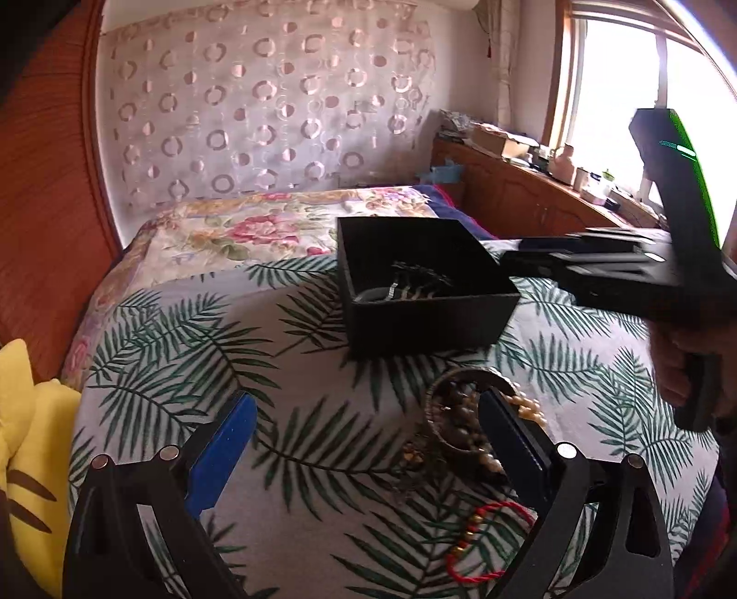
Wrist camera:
> What is the distance between the camera and pixel (392, 253), in cm? Reply in plain English.
Seen from the camera, pixel (392, 253) lies at a depth of 28.0 centimetres.
> What is the distance between the camera and pixel (236, 162), in cm? Reply in plain English.
Seen from the camera, pixel (236, 162) lies at a depth of 155.4 centimetres.
> What is the distance between the camera and pixel (553, 155), in cm? Reply in plain English.
Seen from the camera, pixel (553, 155) lies at a depth of 121.1 centimetres.
> What is the distance between the camera and pixel (238, 421), in cm? Reply in plain English.
Seen from the camera, pixel (238, 421) lies at a depth of 9.1 centimetres.
